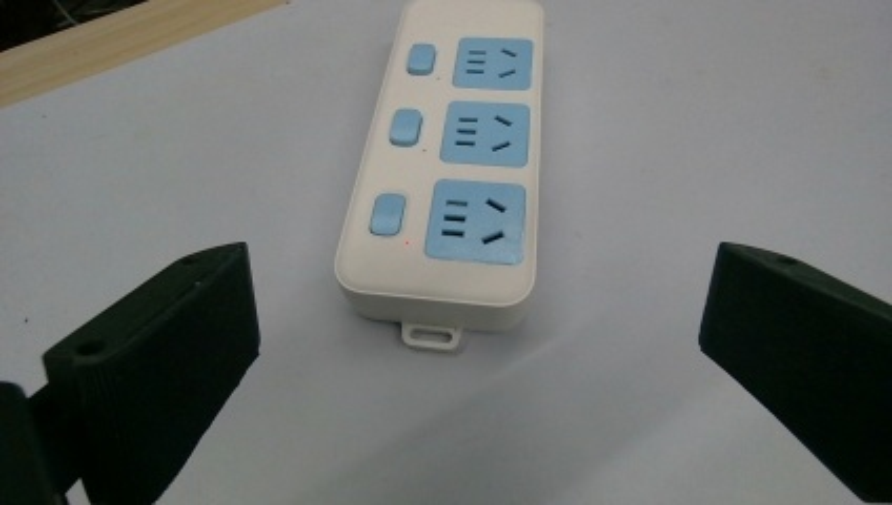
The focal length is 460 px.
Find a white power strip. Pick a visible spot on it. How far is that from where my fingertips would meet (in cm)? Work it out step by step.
Where the fingertips would meet: at (487, 260), depth ≈ 11.2 cm
White power strip: at (434, 261), depth ≈ 15.8 cm
Ahead = object depth - fingertip depth = 15.8 - 11.2 = 4.6 cm
Right of the fingertips ≈ -1.4 cm
Down from the fingertips ≈ 0.1 cm
Distance = √(ahead² + right² + down²) = √(4.6² + (-1.4)² + 0.1²) = 4.8 cm
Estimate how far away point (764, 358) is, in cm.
8.0
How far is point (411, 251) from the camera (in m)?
0.16
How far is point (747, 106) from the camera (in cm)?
22.2
